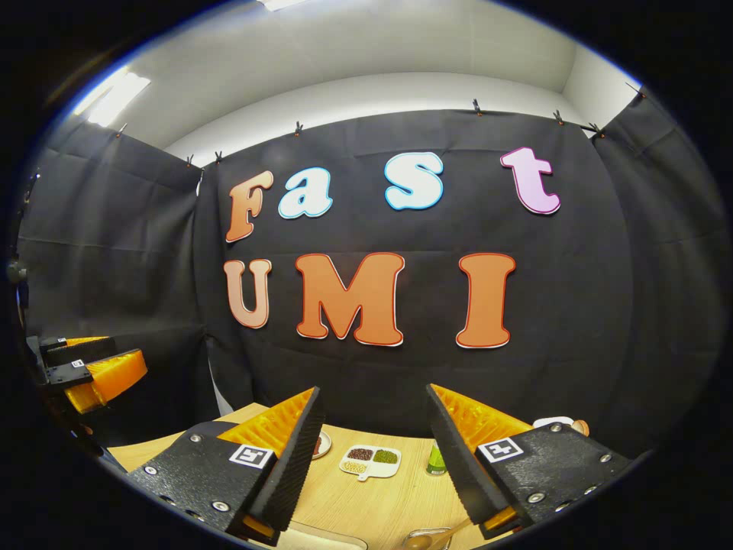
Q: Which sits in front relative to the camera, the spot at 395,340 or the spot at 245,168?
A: The spot at 395,340 is in front.
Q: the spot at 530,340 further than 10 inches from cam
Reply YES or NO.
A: YES.
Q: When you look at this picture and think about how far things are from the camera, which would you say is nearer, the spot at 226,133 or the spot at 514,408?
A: The spot at 514,408 sits closer.
